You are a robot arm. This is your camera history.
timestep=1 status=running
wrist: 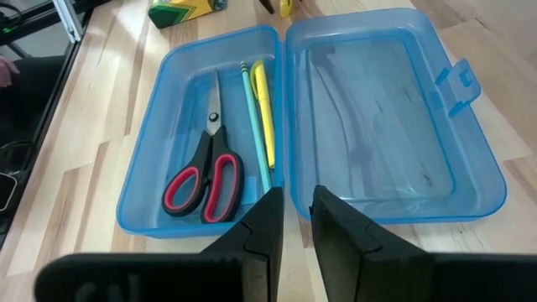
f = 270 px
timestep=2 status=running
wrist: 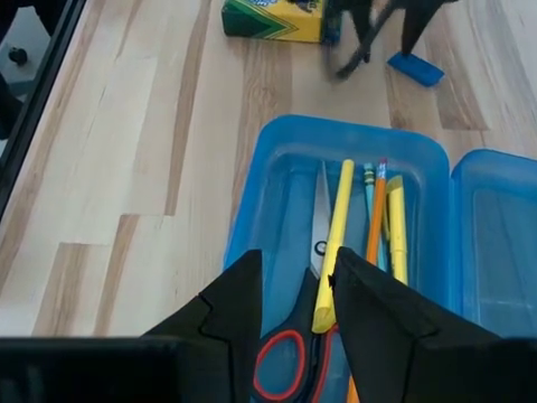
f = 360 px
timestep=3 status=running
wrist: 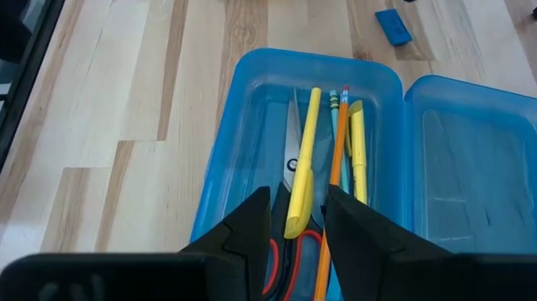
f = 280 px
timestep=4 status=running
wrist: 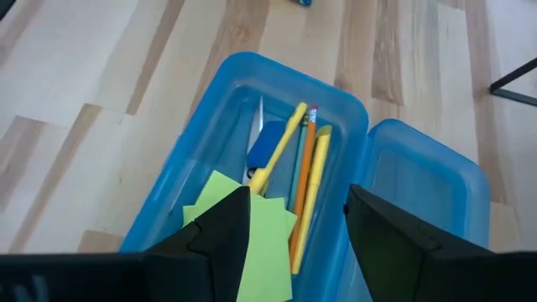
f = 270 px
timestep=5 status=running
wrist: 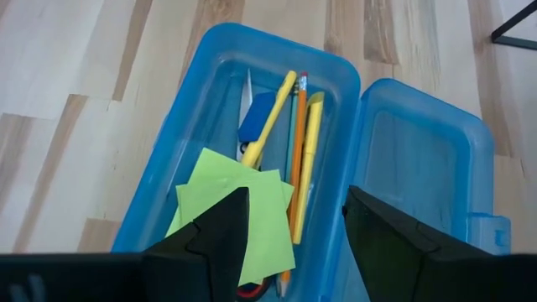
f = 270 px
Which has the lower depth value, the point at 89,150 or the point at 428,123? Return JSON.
{"estimate": "point at 89,150"}
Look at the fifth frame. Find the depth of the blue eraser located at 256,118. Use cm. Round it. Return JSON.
{"estimate_cm": 23}
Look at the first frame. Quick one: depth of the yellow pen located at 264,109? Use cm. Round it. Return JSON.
{"estimate_cm": 27}
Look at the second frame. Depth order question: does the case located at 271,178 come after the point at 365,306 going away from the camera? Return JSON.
{"estimate": true}
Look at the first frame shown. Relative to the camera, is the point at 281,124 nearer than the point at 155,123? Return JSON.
{"estimate": true}
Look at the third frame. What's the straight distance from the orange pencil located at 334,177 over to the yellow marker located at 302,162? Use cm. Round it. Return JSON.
{"estimate_cm": 3}
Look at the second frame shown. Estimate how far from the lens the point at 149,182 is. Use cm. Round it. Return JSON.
{"estimate_cm": 30}
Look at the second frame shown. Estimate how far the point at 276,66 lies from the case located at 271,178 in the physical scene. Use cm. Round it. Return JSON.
{"estimate_cm": 13}
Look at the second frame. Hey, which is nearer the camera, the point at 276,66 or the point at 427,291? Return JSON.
{"estimate": "point at 427,291"}
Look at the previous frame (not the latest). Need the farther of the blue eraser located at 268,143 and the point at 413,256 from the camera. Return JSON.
{"estimate": "blue eraser located at 268,143"}
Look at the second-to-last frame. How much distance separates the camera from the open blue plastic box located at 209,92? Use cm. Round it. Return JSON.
{"estimate_cm": 23}
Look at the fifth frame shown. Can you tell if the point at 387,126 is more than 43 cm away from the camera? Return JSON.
{"estimate": false}
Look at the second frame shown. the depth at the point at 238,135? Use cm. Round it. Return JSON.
{"estimate_cm": 32}
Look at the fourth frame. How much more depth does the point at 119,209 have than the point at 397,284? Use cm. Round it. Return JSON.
{"estimate_cm": 15}
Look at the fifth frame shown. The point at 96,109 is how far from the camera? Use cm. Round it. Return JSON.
{"estimate_cm": 23}
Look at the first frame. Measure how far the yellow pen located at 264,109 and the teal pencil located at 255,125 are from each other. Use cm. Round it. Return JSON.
{"estimate_cm": 2}
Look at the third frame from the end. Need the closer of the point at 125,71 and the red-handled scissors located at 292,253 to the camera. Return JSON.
{"estimate": "red-handled scissors located at 292,253"}
